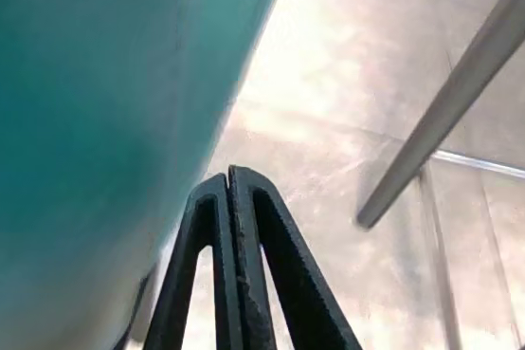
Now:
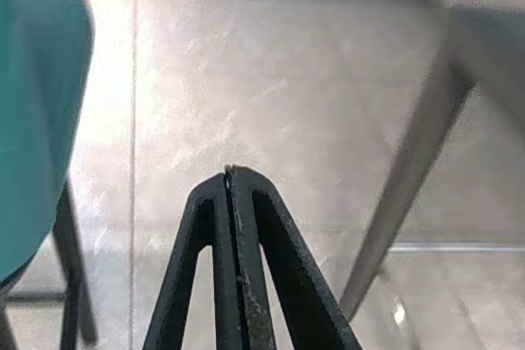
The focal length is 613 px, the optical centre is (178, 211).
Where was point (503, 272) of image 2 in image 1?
out of view
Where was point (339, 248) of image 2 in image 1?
[377, 154]
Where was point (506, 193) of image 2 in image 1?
out of view
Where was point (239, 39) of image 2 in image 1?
out of view
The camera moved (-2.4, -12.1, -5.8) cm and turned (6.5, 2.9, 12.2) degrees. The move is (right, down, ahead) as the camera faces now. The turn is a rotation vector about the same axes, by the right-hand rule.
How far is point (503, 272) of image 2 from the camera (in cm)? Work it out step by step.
Match in image 1: out of view, so can't triangulate
Depth ≈ 122.4 cm
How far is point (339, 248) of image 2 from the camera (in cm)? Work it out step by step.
Match in image 1: (377, 154)
Lens distortion: small
Without the rotation = (377, 154) rotated by (-6.5, -2.9, -12.2) degrees = (333, 187)
Parallax in y = 187 - 248 = -61 px
Pixels from centre = 187 - 211 = -24 px
Depth = (focal length · move down - pixels from centre · move ahead) / parallax = (613 · (-12.1) - (-24) · (-5.8)) / (-61) = (-7417.3 - 139.2) / (-61) = -7556.5 / (-61) = 123.9 cm
